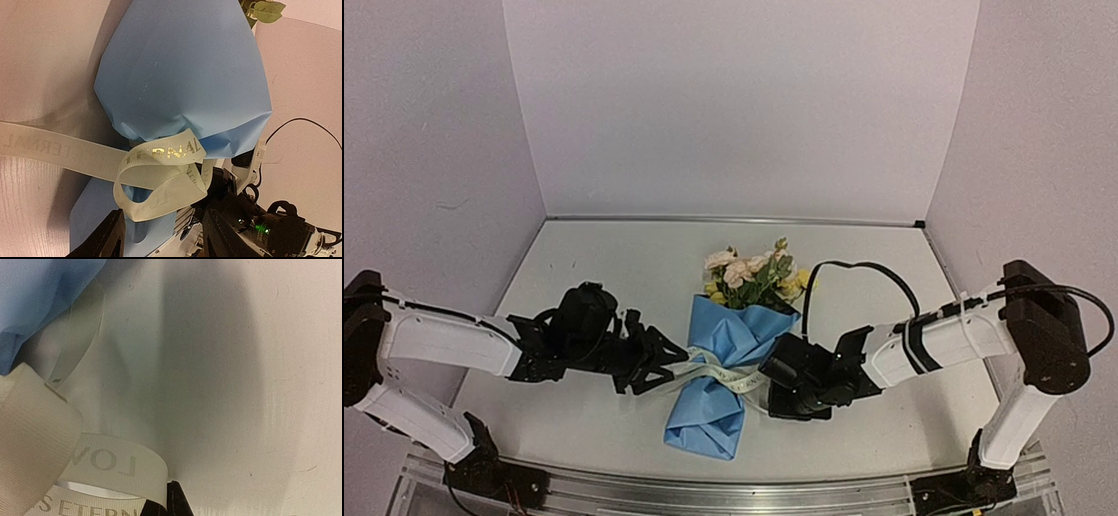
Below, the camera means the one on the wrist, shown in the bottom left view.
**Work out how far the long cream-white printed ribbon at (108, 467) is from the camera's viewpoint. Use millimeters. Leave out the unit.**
70

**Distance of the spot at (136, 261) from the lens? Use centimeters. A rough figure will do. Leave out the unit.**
9

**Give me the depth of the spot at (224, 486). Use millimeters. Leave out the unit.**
94

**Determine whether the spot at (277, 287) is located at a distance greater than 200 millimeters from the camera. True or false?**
False.

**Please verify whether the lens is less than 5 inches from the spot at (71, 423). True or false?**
True.

